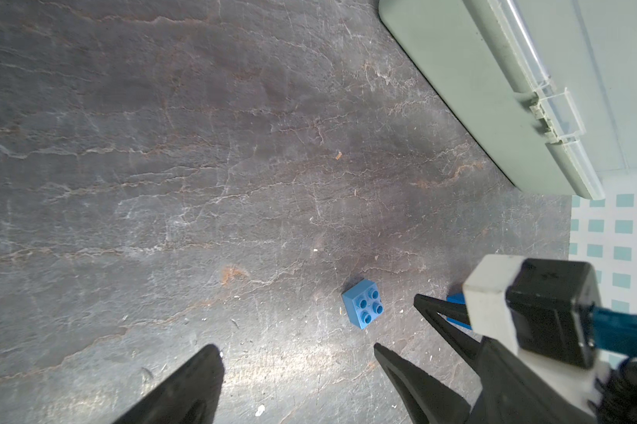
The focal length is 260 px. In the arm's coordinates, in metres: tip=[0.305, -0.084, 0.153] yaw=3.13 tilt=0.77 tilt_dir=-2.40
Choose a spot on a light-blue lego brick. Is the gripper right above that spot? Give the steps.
Light-blue lego brick: at (362, 301)
Spot straight below the gripper: (249, 287)
Error right in the picture ≈ 0.102 m
Error up in the picture ≈ -0.023 m
Picture right, in the arm's axes = (cos(yaw), sin(yaw)) = (cos(3.13), sin(3.13)) = (-1.000, 0.012)
Picture up, in the arm's axes = (-sin(yaw), cos(yaw)) = (-0.012, -1.000)
Move = error right × picture right + error up × picture up = 0.102 × (-1.000, 0.012) + (-0.023) × (-0.012, -1.000) = (-0.102, 0.024) m
Goal = tip + move = (0.305, -0.084) + (-0.102, 0.024) = (0.203, -0.060) m
Distance to move = √((-0.102)² + 0.024²) = 0.105 m
Lined up (within 0.02 m)? 0.105 ≥ 0.02, so no
